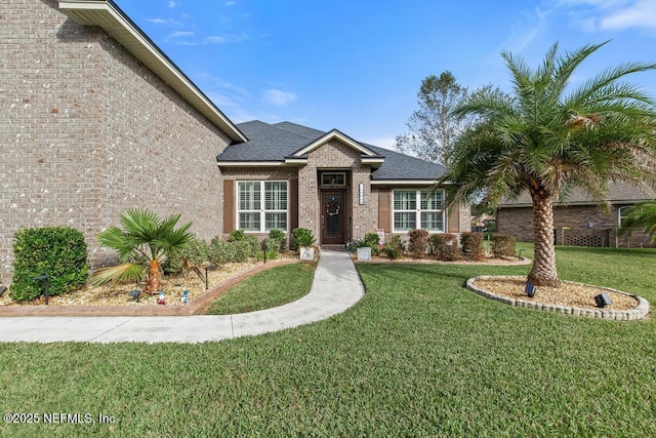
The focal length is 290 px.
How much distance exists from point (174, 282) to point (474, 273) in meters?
8.16

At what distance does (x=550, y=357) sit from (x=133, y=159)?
9.33m

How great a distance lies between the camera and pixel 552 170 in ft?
18.2

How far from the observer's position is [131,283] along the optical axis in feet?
21.1

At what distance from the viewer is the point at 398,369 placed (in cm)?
306

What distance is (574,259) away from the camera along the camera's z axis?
39.0ft

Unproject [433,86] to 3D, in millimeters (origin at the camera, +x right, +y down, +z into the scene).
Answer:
(10632, -13380, 28844)

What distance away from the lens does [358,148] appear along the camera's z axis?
11828mm

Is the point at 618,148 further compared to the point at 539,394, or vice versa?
the point at 618,148

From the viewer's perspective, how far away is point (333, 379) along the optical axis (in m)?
2.88

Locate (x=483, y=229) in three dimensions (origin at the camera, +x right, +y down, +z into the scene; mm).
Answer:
(17757, 1172, 32594)

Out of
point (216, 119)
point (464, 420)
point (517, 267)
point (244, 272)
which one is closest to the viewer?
point (464, 420)

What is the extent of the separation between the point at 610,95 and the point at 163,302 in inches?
375

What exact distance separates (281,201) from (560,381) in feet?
35.9

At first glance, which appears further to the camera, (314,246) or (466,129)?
(314,246)

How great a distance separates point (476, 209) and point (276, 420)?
704 centimetres

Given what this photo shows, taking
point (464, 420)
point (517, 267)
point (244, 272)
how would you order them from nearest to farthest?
point (464, 420) → point (244, 272) → point (517, 267)

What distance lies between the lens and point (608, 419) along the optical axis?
7.86ft

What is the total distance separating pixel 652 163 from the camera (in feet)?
17.2

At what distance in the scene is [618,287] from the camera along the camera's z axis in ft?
22.7

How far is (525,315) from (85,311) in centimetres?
746

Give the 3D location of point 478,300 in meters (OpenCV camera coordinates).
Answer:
(3.00, 1.62, 5.69)

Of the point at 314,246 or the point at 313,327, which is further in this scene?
the point at 314,246
